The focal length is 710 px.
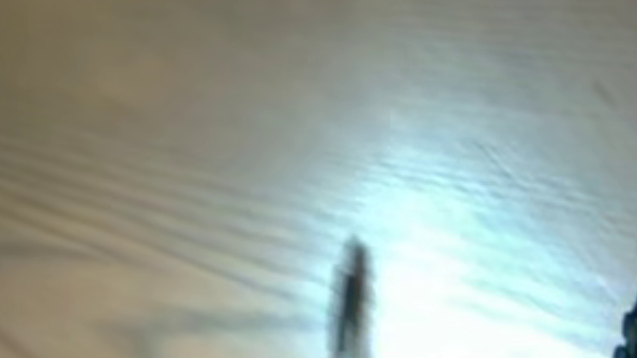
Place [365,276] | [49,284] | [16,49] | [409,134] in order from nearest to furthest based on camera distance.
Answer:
[409,134]
[365,276]
[16,49]
[49,284]

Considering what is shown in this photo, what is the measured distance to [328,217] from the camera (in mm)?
257

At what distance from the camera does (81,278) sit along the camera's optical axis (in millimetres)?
310

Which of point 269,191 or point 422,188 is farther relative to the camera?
point 269,191

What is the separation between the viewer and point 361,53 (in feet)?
0.768

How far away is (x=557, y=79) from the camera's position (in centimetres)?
21.7

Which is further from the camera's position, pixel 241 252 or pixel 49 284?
pixel 49 284

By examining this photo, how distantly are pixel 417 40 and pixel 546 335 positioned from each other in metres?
0.104

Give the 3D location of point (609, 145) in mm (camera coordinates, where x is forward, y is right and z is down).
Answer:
(217, 85, -10)

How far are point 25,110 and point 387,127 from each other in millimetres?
159

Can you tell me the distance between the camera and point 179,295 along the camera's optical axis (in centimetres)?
29.3

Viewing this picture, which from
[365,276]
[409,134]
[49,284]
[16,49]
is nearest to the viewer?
[409,134]

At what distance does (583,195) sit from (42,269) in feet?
0.751

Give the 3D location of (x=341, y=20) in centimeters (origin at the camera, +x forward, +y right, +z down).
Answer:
(23.3, 0.7, -5.2)

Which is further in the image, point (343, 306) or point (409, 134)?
point (343, 306)

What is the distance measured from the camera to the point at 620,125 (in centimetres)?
21.5

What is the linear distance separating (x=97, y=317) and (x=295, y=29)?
163 millimetres

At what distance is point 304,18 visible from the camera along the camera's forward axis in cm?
23.7

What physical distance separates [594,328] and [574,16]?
0.098 metres

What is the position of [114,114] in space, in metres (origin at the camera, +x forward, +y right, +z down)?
(0.277, -0.082, -0.026)

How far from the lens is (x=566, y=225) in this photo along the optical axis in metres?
0.229

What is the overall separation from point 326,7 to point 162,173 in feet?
0.313

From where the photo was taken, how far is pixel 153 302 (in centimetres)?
29.8
